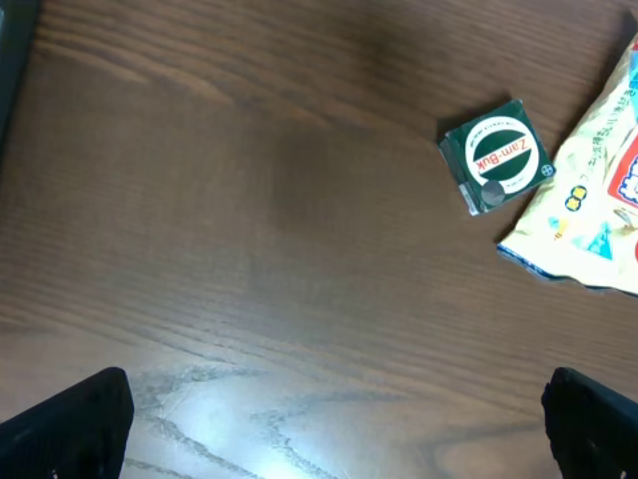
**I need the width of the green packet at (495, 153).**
The green packet at (495, 153): about 2.7in.

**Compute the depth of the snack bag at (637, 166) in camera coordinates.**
The snack bag at (637, 166) sits about 11.5in away.

